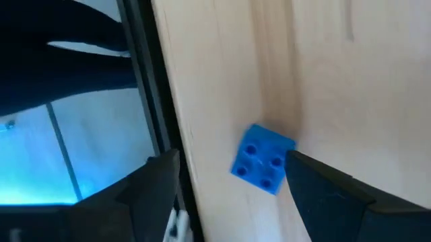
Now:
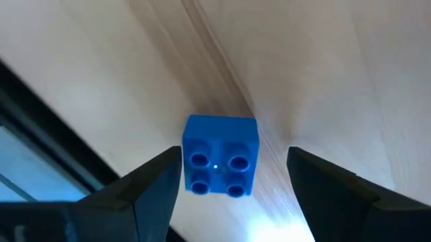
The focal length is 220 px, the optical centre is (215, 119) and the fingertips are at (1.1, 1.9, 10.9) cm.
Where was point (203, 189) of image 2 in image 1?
[243, 173]
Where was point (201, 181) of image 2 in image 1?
[244, 166]
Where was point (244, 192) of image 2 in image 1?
[271, 186]
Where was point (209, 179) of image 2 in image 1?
[250, 168]
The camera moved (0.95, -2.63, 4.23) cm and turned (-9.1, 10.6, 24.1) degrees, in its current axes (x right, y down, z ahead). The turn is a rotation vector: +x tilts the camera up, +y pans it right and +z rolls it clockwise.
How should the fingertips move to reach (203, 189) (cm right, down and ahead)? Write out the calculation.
In image 1: (243, 173)
Lens distortion: small
With the camera's turn undone = (243, 173) rotated by (9.1, -10.6, -24.1) degrees = (215, 130)
Parallax in y = 130 − 189 = -59 px
Pixels from centre = 130 − 119 = 11 px
Depth = (focal length × move down − pixels from centre × move ahead) / parallax = (220 × (-2.63) − 11 × 4.23) / (-59) = (-578.6 − 46.53) / (-59) = -625.13 / (-59) = 10.6 cm
Right of the camera = (x − centre x) × depth / focal length = (203 − 215) × 10.6 / 220 = -0.6 cm
Down from the camera = (y − centre y) × depth / focal length = (189 − 119) × 10.6 / 220 = 3.4 cm
From the fingertips = (right, down, depth) − fingertips = (-0.6, 3.4, 10.6) − (1.1, 1.9, 10.9) = (-1.7, 1.5, -0.3) cm
Would closing now pinch that exact spot? maybe
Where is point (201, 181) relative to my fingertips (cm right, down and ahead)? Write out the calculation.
In image 1: (244, 166)
Lens distortion: small
With the camera's turn undone = (244, 166) rotated by (9.1, -10.6, -24.1) degrees = (213, 124)
Parallax in y = 124 − 181 = -57 px
Pixels from centre = 124 − 119 = 5 px
Depth = (focal length × move down − pixels from centre × move ahead) / parallax = (220 × (-2.63) − 5 × 4.23) / (-57) = (-578.6 − 21.15) / (-57) = -599.75 / (-57) = 10.5 cm
Right of the camera = (x − centre x) × depth / focal length = (201 − 215) × 10.5 / 220 = -0.7 cm
Down from the camera = (y − centre y) × depth / focal length = (181 − 119) × 10.5 / 220 = 3.0 cm
From the fingertips = (right, down, depth) − fingertips = (-0.7, 3.0, 10.5) − (1.1, 1.9, 10.9) = (-1.8, 1.1, -0.4) cm
Would closing now pinch that exact spot? yes
